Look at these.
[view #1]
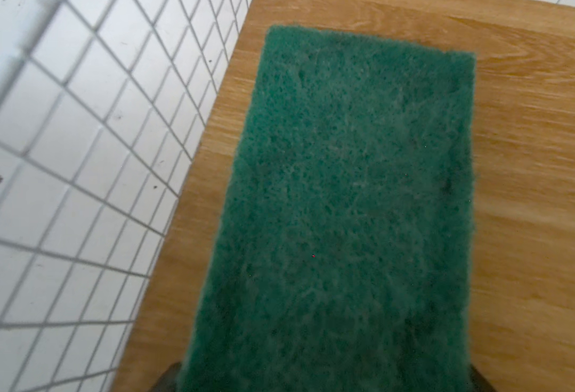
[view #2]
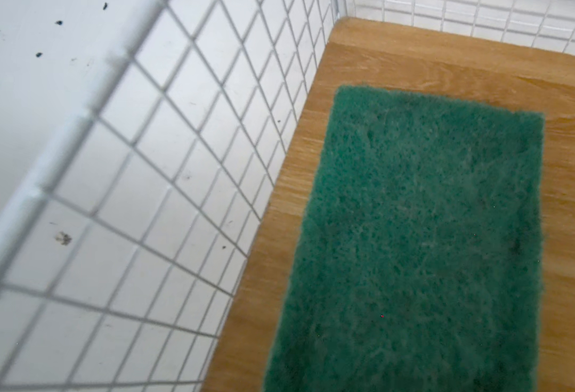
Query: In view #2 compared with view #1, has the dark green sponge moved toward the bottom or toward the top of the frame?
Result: Toward the bottom.
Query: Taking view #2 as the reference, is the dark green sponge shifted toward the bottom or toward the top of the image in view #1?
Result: Toward the top.
